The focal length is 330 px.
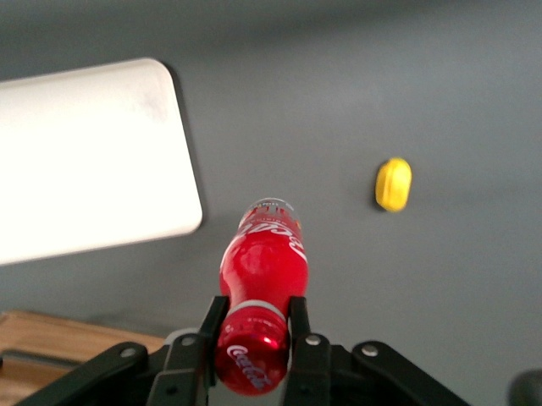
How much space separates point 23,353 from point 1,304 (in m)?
0.14

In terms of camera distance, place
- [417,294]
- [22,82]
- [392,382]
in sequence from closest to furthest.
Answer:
[392,382] < [22,82] < [417,294]

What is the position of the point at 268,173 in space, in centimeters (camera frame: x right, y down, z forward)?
(-1.0, -4.7, 51.8)

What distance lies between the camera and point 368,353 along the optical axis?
10.0cm

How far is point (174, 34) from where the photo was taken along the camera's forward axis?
461 millimetres

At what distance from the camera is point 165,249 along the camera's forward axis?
1.774 ft

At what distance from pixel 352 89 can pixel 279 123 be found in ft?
0.40

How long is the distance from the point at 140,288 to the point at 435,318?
536 mm

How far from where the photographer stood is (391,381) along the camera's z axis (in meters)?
0.09

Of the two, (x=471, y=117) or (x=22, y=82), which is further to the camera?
(x=471, y=117)

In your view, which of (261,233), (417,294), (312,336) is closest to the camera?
(312,336)

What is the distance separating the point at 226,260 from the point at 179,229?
0.36m

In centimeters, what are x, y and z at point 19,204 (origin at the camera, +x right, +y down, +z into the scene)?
(-40.0, 0.1, 50.6)

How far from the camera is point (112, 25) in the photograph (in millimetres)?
454

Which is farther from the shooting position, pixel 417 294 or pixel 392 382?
pixel 417 294

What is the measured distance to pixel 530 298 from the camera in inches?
23.75

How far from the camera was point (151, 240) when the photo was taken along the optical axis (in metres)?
0.54

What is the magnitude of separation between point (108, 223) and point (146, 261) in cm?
8.6

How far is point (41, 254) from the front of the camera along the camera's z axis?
52.9 centimetres

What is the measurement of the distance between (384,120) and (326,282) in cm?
28.7

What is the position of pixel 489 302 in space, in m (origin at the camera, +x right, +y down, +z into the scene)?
(0.400, 0.185, 0.601)

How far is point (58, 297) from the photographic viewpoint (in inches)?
21.75
